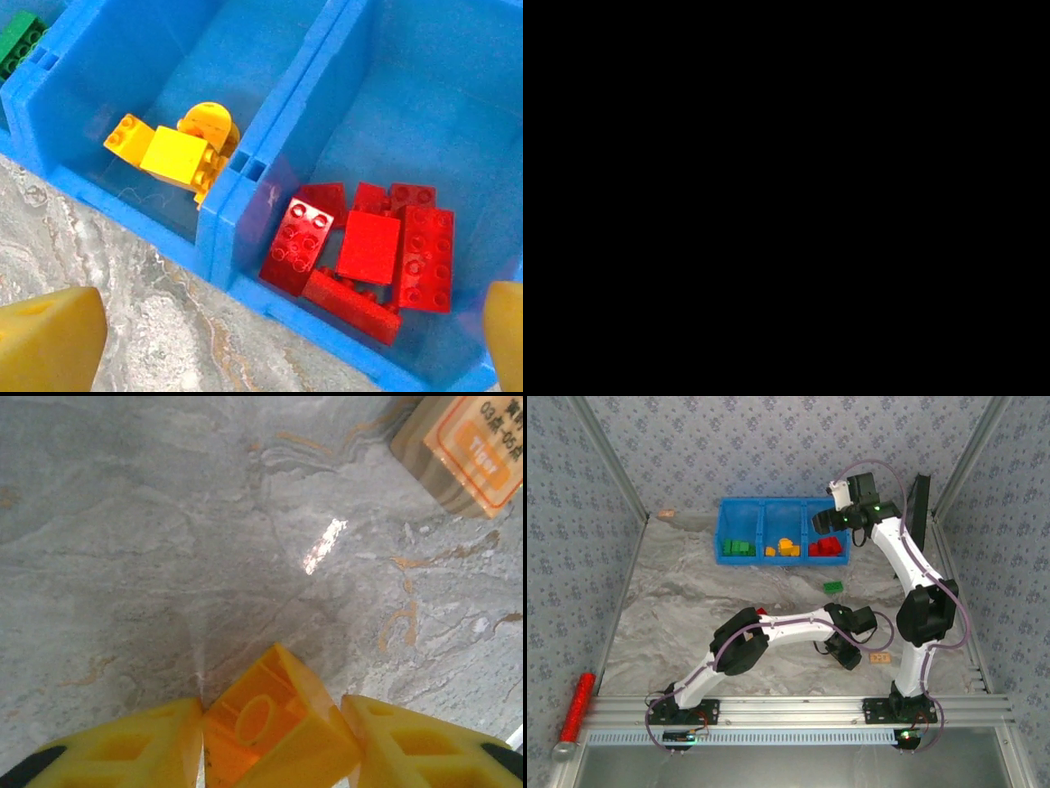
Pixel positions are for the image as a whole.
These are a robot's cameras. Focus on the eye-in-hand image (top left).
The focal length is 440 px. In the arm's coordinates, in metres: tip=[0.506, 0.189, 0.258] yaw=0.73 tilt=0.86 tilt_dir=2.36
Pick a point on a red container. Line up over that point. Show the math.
Red container: pixel (311, 84)
Where the gripper would land: (318, 324)
Error right in the image ≈ 0.003 m
Error up in the image ≈ 0.126 m
Image right, in the arm's axes = (cos(yaw), sin(yaw)) = (cos(0.73), sin(0.73)) = (0.745, 0.667)
Image up, in the arm's axes = (-sin(yaw), cos(yaw)) = (-0.667, 0.745)
Move = error right * image right + error up * image up = 0.003 * (0.745, 0.667) + 0.126 * (-0.667, 0.745) = (-0.082, 0.096) m
Target = tip + move = (0.506, 0.189) + (-0.082, 0.096) = (0.424, 0.285) m
Length of the move = sqrt((-0.082)^2 + 0.096^2) = 0.126 m
Lined up to begin with (within 0.02 m)? 0.126 >= 0.02, so no
